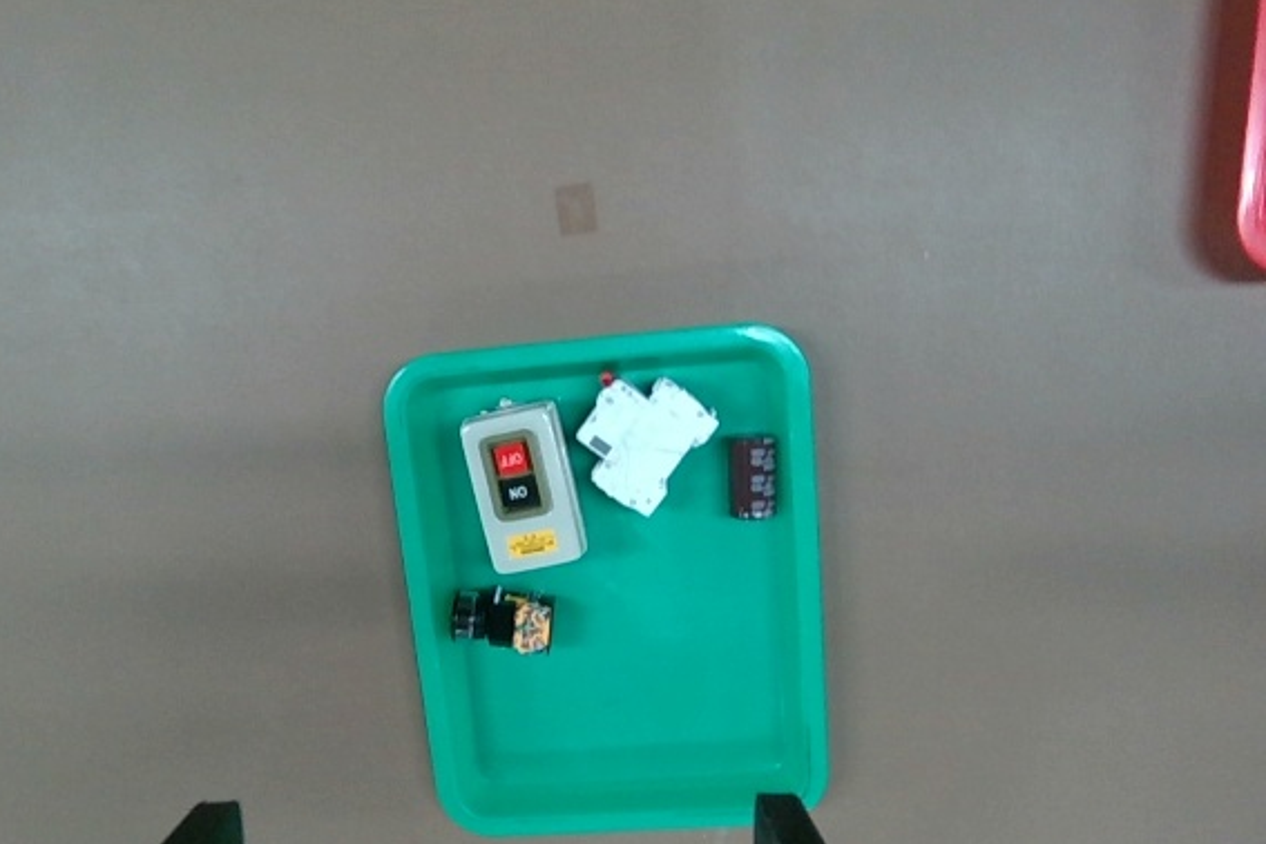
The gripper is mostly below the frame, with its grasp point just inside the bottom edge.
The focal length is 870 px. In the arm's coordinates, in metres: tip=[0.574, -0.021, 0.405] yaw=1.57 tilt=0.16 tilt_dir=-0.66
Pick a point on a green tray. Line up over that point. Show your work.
Green tray: at (673, 702)
Going straight down, the gripper lands at: (603, 455)
Gap right in the picture ~ 0.045 m
Gap up in the picture ~ -0.178 m
Picture right, in the arm's axes = (cos(yaw), sin(yaw)) = (cos(1.57), sin(1.57)) = (0.001, 1.000)
Picture up, in the arm's axes = (-sin(yaw), cos(yaw)) = (-1.000, 0.001)
Move = gap right * picture right + gap up * picture up = 0.045 * (0.001, 1.000) + (-0.178) * (-1.000, 0.001) = (0.178, 0.045) m
New position = tip + move = (0.574, -0.021) + (0.178, 0.045) = (0.752, 0.024) m
Length of the move = sqrt(0.178**2 + 0.045**2) = 0.184 m
Lined up before moving (within 0.02 m)? 0.184 >= 0.02, so no
